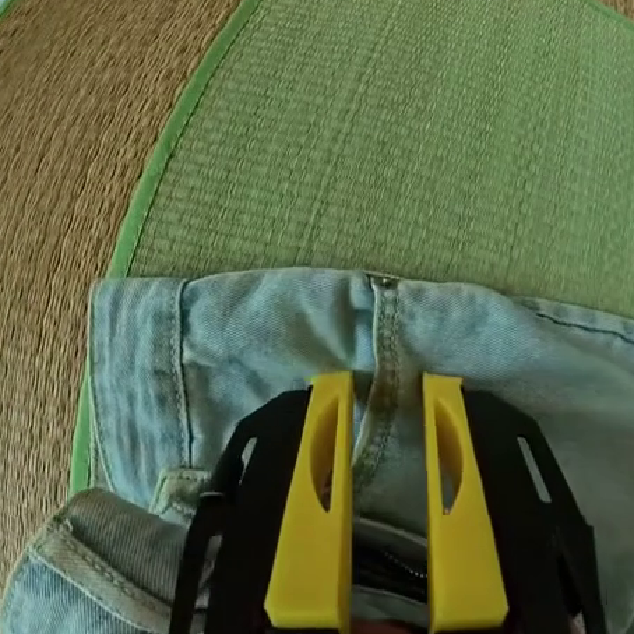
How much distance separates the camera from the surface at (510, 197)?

About 250 millimeters from the camera.

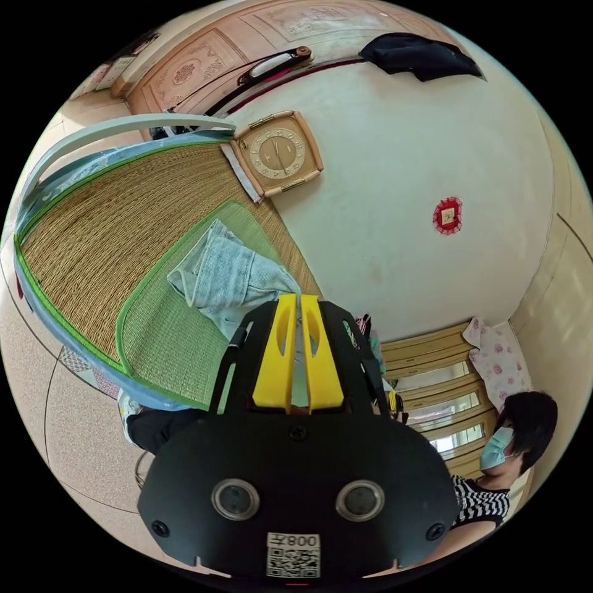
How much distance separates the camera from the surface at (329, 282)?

About 1605 millimeters from the camera.

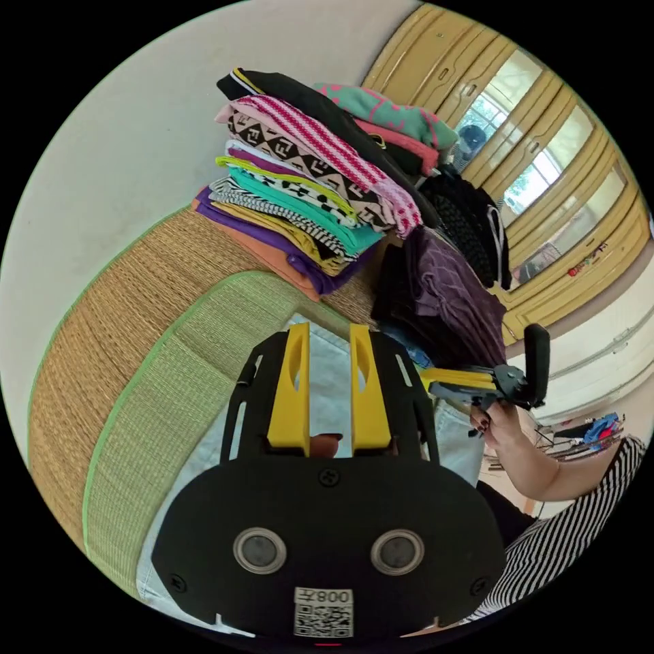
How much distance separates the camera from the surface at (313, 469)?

About 49 millimeters from the camera.

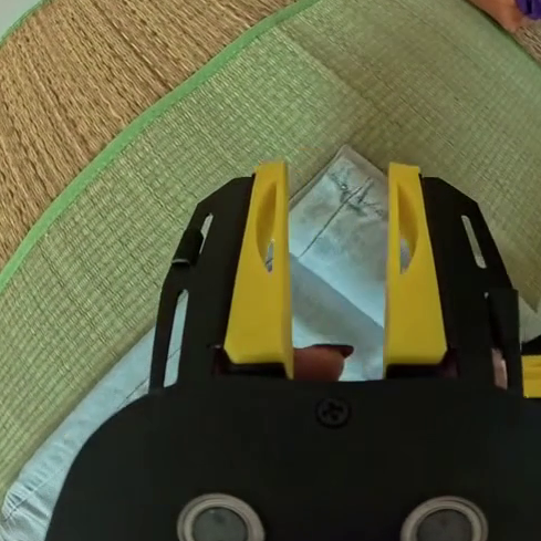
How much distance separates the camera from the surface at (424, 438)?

About 50 millimeters from the camera.

